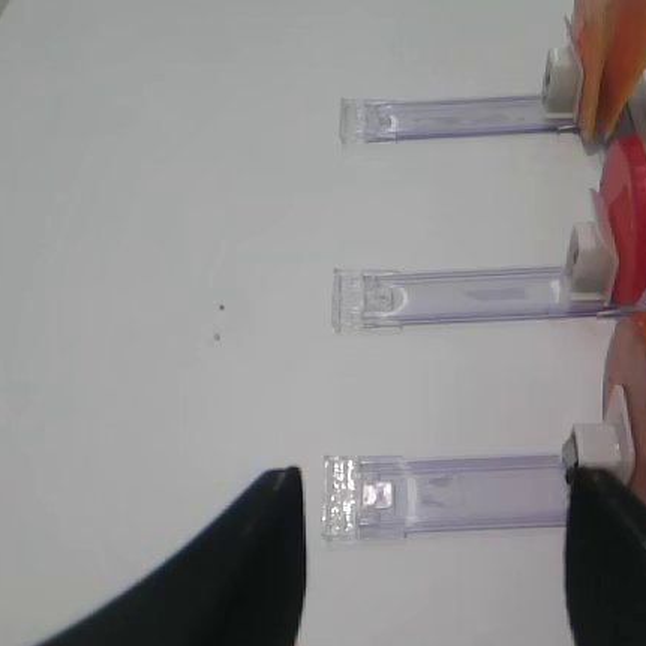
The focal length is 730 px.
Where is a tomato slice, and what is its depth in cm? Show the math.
Location: (627, 191)
Edges: (621, 137), (639, 298)
Size in pixels = √((639 − 621)² + (298 − 137)²) = 162 px
Physical size ≈ 7.7 cm
Distance = focal length × physical size ÷ size in pixels = 730 × 7.7 ÷ 162 = 34.7 cm
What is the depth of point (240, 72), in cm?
52.5
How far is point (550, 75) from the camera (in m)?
0.46
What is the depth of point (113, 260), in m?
0.42
